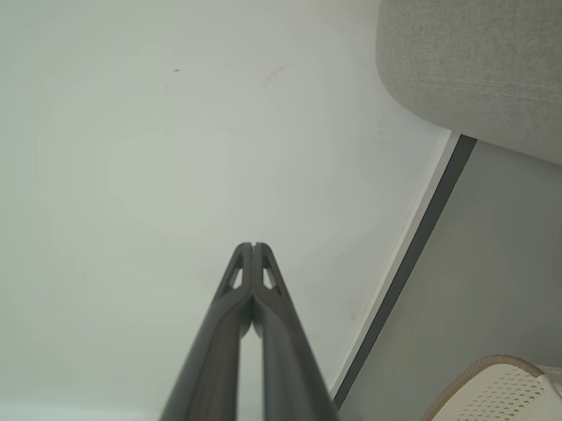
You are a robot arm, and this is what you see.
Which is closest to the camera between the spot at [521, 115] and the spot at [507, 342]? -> the spot at [521, 115]
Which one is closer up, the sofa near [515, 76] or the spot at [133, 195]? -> the sofa near [515, 76]
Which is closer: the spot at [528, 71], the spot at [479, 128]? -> the spot at [528, 71]
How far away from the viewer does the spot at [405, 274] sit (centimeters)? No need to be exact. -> 74 cm
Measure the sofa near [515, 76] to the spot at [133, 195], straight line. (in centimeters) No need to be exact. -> 57 cm
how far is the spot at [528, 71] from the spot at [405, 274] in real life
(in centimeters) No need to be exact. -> 63 cm
